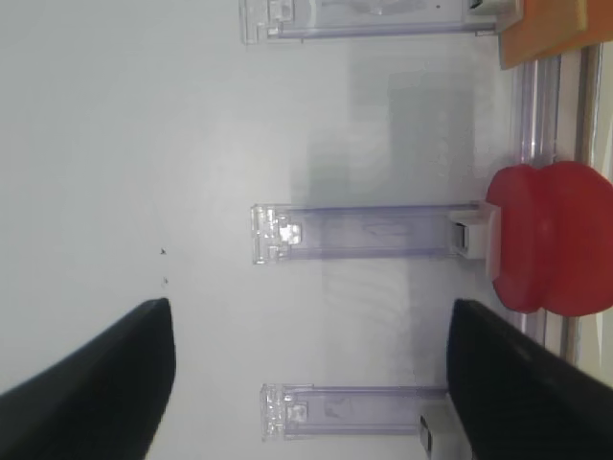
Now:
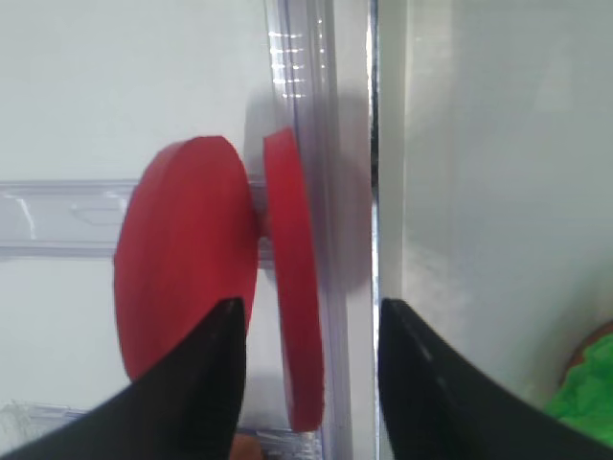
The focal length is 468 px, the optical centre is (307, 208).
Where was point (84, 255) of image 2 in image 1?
[362, 257]
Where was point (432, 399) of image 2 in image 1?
on the gripper
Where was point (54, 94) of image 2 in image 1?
[370, 151]
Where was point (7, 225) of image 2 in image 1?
[310, 237]
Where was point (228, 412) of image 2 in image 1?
on the gripper
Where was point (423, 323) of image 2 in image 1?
on the gripper
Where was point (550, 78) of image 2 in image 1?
out of view
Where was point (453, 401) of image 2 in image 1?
on the gripper
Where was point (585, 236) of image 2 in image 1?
out of view
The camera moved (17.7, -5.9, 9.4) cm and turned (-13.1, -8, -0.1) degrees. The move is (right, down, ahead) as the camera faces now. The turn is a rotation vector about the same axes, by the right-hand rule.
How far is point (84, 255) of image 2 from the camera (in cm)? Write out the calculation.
In image 1: (362, 257)
Lens distortion: small
With the camera's turn undone = (362, 257) rotated by (13.1, 8, 0.1) degrees = (430, 149)
Shift in x = 430 - 84 = 346 px
Pixels from centre = 430 - 307 = 123 px
Depth = (focal length · move right - pixels from centre · move ahead) / shift = (468 · 17.7 - 123 · 9.4) / 346 = (8283.6 - 1156.2) / 346 = 7127.4 / 346 = 20.6 cm
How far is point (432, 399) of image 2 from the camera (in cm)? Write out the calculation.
In image 1: it moves with the camera, so can't triangulate
Depth by eye ≈ 7.5 cm
